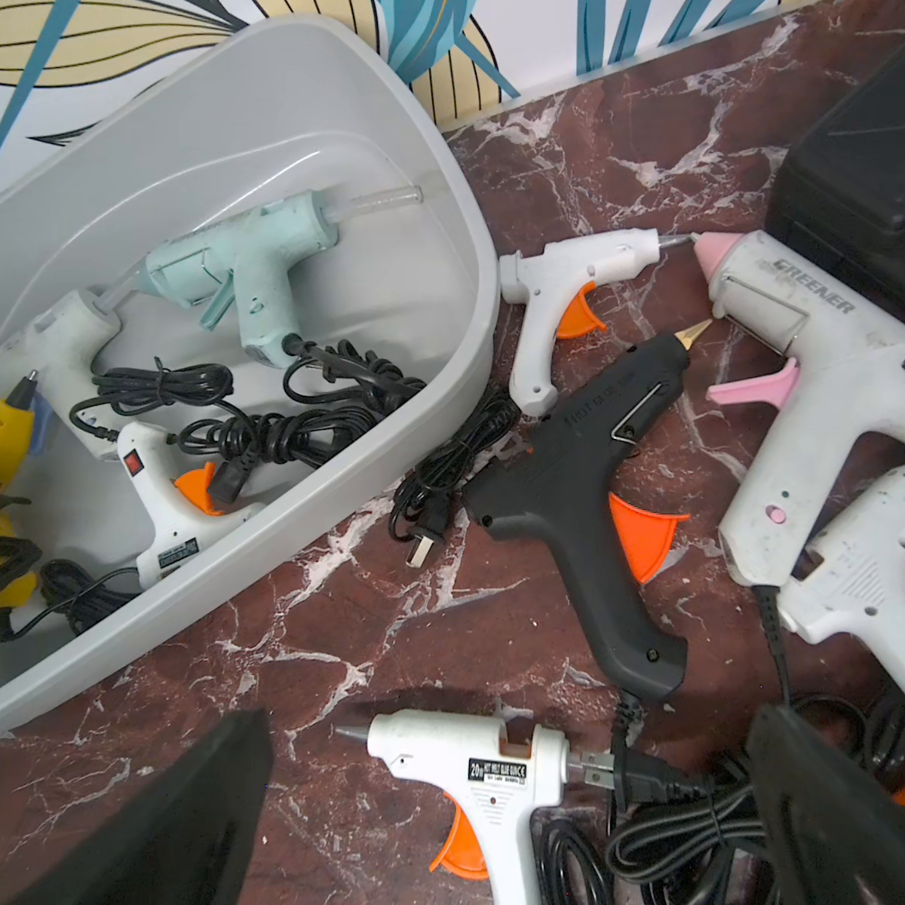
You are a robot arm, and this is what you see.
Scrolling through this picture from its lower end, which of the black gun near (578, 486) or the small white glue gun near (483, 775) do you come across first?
the small white glue gun
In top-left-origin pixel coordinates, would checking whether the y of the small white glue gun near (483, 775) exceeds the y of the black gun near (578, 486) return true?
yes
